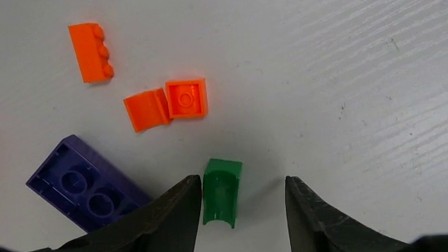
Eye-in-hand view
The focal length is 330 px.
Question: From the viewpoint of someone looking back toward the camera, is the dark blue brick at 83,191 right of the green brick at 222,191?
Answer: Yes.

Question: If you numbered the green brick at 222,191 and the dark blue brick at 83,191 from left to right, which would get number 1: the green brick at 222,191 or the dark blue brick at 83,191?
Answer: The dark blue brick.

